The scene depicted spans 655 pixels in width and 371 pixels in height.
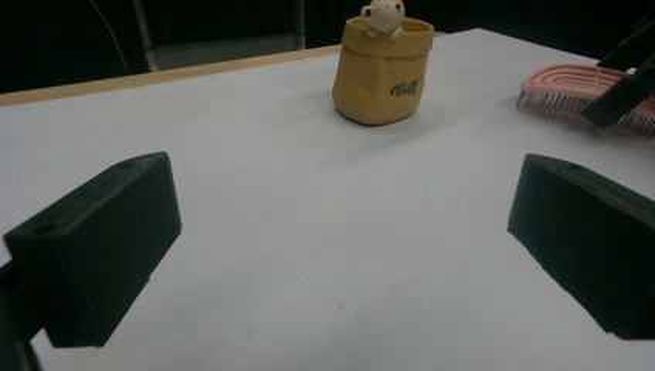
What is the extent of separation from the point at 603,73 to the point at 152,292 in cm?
42.8

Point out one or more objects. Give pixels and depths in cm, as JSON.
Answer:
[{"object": "brush", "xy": [587, 93], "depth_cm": 29.5}]

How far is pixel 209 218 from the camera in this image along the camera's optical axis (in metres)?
0.196

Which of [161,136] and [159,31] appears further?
[159,31]

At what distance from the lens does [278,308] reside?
0.152 meters

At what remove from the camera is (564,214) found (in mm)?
74

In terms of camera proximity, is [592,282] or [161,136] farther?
[161,136]

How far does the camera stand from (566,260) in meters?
0.074

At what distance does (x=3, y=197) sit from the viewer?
0.659 feet

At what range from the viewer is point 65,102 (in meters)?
0.308

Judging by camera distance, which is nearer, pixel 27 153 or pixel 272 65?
pixel 27 153

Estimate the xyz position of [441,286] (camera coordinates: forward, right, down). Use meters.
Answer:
(0.165, 0.056, 0.050)

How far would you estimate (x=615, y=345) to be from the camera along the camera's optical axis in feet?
0.477

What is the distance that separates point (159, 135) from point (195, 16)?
1.497m

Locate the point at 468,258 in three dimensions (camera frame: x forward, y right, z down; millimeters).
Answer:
(181, 76, 39)

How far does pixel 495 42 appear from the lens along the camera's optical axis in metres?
0.570

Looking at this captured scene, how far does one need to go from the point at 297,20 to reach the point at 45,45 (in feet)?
3.543

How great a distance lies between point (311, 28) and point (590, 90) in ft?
5.732
